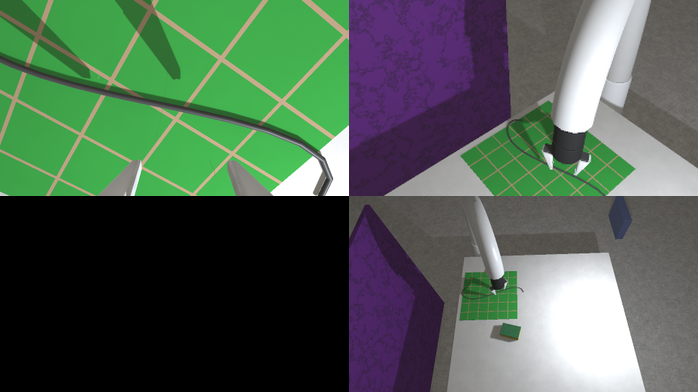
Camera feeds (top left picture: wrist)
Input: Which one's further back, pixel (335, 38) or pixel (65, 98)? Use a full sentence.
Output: Between pixel (335, 38) and pixel (65, 98), the more distant from the lens is pixel (65, 98).
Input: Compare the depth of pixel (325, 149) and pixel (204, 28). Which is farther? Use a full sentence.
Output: Of the two, pixel (325, 149) and pixel (204, 28), the farther is pixel (325, 149).
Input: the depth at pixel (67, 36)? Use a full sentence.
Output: From the lens, pixel (67, 36) is about 11.8 centimeters away.
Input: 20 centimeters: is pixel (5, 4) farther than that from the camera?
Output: Nope
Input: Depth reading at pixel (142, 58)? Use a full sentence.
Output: Pixel (142, 58) appears at a camera distance of 12.1 centimeters.
